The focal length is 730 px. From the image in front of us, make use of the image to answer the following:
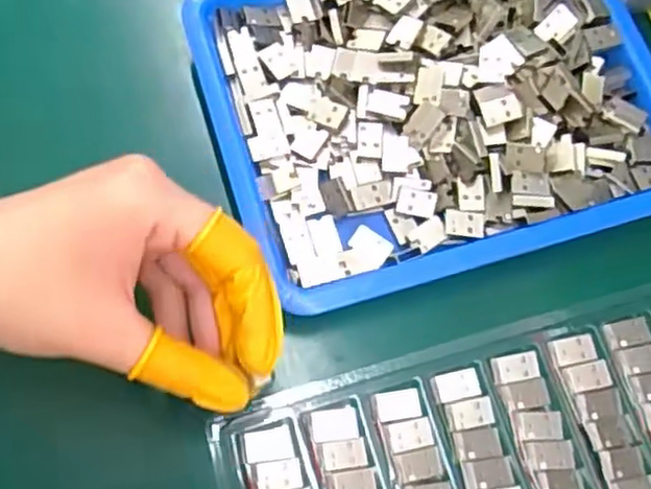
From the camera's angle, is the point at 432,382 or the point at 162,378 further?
the point at 432,382

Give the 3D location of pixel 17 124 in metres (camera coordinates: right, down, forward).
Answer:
(-0.149, -0.058, 0.350)

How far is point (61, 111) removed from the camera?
35.6cm

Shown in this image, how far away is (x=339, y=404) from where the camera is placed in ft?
1.021

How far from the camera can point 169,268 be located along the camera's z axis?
0.900 feet

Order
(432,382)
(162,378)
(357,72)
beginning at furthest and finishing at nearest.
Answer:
(357,72) → (432,382) → (162,378)

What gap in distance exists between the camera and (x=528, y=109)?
0.338 m

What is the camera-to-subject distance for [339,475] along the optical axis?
11.85 inches

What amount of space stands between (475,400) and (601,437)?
55 mm

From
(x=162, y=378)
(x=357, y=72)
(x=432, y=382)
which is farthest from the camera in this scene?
(x=357, y=72)

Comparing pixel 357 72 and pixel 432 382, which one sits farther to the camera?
pixel 357 72

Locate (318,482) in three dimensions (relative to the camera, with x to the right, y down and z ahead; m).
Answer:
(-0.003, 0.096, 0.300)

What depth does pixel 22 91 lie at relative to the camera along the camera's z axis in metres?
0.356

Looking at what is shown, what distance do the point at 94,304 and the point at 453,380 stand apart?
0.158 metres

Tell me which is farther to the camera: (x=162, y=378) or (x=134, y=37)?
(x=134, y=37)

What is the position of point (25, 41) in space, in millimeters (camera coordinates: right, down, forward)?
(-153, -103, 368)

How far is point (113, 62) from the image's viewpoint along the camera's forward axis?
36.7 centimetres

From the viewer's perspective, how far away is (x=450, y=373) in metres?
0.320

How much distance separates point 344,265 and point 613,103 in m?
0.152

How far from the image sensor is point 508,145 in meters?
0.335

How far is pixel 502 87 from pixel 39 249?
0.216 metres

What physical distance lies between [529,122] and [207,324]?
6.86 inches

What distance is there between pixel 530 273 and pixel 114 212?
202mm
